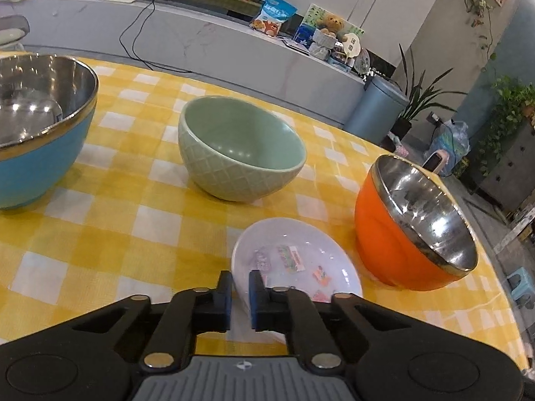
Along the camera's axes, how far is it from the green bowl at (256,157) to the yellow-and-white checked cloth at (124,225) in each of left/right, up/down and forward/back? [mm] left 90; down 57; back 73
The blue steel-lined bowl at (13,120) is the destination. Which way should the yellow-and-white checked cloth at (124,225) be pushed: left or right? left
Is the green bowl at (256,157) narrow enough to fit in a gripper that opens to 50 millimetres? nope
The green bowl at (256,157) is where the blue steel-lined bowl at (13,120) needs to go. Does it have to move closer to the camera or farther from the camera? farther
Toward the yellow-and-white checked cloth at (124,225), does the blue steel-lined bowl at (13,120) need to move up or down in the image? down
